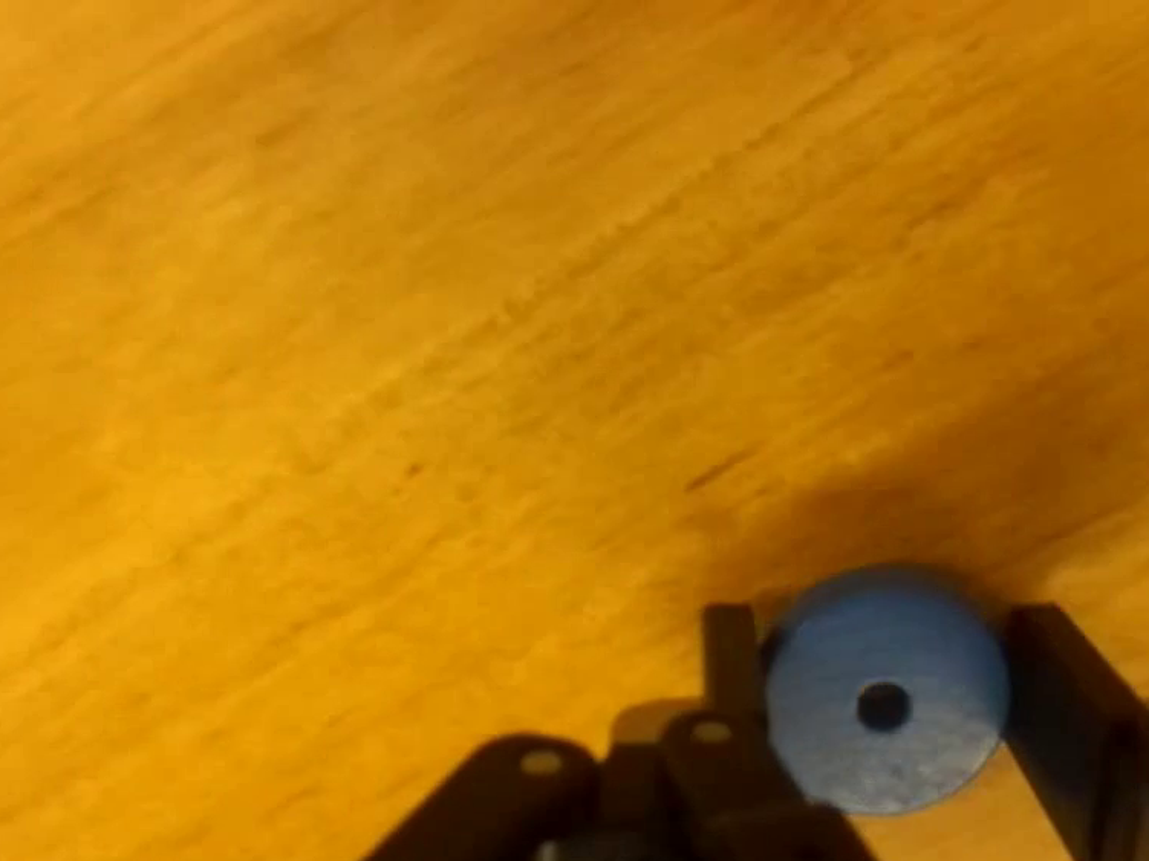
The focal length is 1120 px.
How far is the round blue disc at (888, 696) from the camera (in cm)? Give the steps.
True span ≈ 3.6 cm
Opposite edges: (888, 568), (888, 812)
Span in the image = 812 − 568 = 244 px
Distance from the camera = focal length × true span ÷ span in the image = 1120 × 3.6 ÷ 244 = 16.5 cm
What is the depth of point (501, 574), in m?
0.182
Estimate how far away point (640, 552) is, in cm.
17.8
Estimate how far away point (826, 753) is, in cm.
16.5
